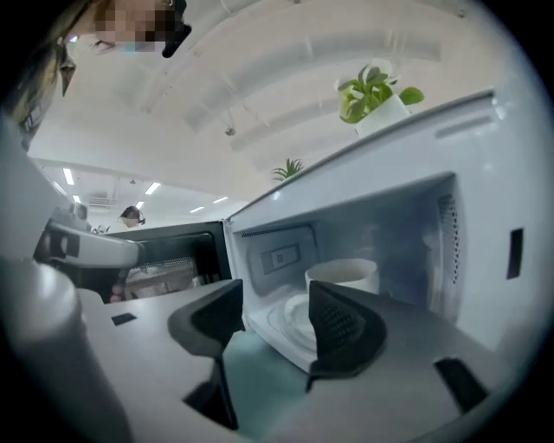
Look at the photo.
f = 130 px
The microwave at (381,146) lies at roughly 0.055 m from the camera.
Measured from the camera, pixel (362,200) is 0.072 m away.
Of pixel (264,215) and pixel (194,172), the one with the larger depth is pixel (194,172).
Pixel (259,248) has a depth from the camera of 0.283 m.
The depth of pixel (208,136) is 2.581 m.
Pixel (206,152) has a depth from the camera of 2.703 m.
Pixel (273,260) is at a depth of 0.313 m.
